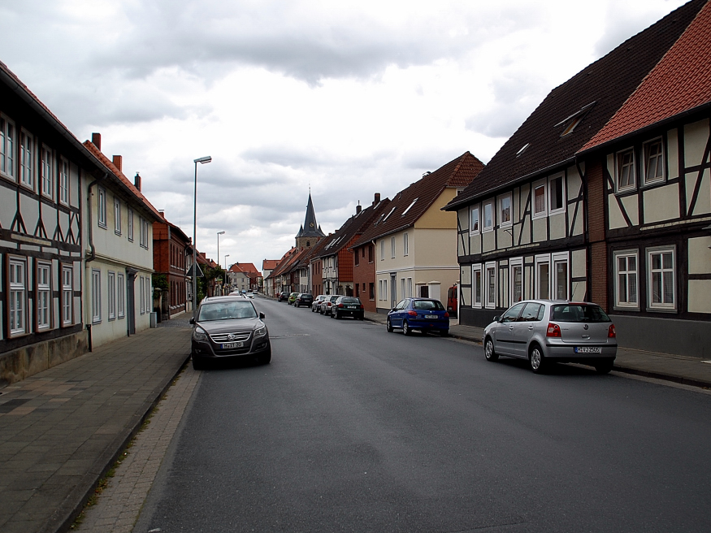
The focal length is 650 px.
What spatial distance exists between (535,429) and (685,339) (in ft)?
29.4

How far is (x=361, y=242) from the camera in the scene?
5032 cm

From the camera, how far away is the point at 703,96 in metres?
14.1

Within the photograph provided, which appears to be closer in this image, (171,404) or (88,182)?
(171,404)

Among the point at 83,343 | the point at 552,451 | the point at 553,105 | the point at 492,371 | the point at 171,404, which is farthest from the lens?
the point at 553,105

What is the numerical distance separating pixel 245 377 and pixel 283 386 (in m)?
1.71

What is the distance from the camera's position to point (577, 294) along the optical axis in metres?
19.8

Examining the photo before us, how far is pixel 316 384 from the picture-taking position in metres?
11.4

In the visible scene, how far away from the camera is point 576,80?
25775 millimetres

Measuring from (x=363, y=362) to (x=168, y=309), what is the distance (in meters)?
27.4

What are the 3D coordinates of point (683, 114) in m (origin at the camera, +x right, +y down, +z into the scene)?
(7.03, -3.27, 14.01)

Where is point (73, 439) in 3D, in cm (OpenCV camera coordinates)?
(-307, 188, 706)

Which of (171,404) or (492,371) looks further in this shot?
(492,371)

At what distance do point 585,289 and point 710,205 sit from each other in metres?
5.68

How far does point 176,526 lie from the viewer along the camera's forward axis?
4606 mm

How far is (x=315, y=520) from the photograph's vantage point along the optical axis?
4648mm

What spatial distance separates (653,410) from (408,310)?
626 inches

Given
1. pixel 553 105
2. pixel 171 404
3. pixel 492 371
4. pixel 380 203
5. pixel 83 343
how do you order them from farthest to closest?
pixel 380 203, pixel 553 105, pixel 83 343, pixel 492 371, pixel 171 404

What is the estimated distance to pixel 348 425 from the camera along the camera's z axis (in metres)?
7.91

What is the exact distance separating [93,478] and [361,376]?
7.18m

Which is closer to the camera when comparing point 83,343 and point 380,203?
point 83,343

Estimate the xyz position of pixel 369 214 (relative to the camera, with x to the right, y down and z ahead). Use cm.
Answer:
(136, -516, 6420)

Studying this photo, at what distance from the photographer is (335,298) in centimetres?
4527
